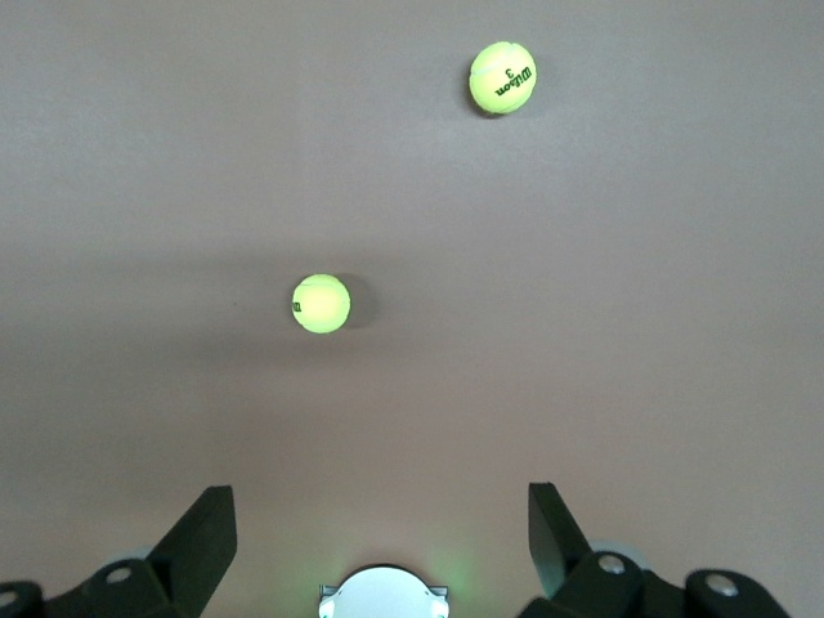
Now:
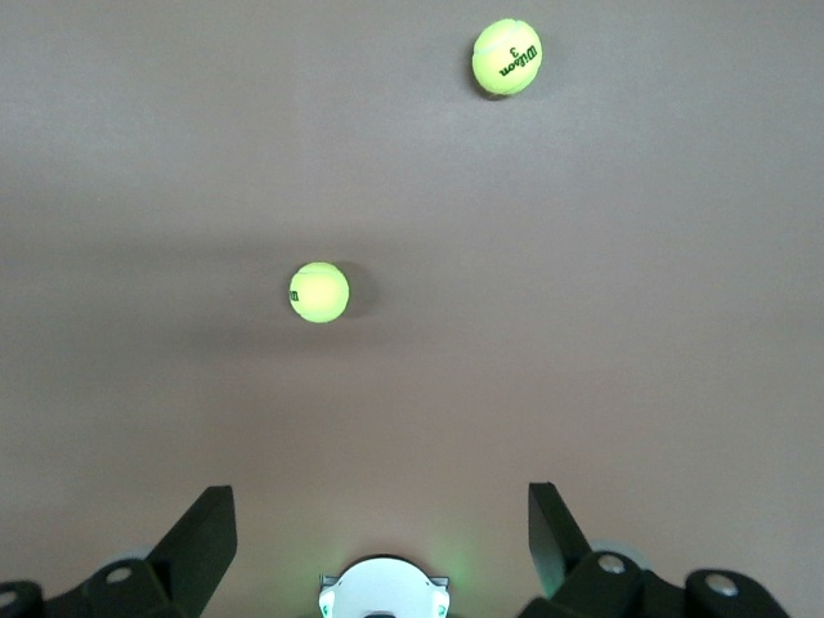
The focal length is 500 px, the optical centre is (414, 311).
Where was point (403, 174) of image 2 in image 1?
[403, 189]
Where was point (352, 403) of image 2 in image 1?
[352, 413]
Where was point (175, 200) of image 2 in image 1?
[182, 214]
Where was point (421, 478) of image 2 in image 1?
[421, 487]
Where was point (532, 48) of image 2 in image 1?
[526, 69]
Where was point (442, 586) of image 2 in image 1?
[441, 596]
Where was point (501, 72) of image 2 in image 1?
[497, 92]
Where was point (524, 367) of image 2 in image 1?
[521, 377]
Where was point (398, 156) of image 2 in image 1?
[398, 172]
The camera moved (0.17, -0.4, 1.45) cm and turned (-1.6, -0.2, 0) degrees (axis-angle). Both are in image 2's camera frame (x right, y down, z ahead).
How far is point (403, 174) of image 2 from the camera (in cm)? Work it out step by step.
Match in image 1: (403, 189)
Lens distortion: small
With the camera's turn undone = (403, 189) rotated by (1.6, 0.2, 0) degrees = (405, 174)
Disparity in x = 405 − 403 = 2 px, too small to triangulate
Estimated depth ≈ 56.4 cm
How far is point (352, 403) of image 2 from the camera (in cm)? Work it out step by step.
Match in image 1: (352, 413)
Lens distortion: small
With the camera's turn undone = (352, 413) rotated by (1.6, 0.2, 0) degrees = (354, 398)
Disparity in y = 398 − 403 = -5 px, too small to triangulate
Estimated depth ≈ 64.3 cm
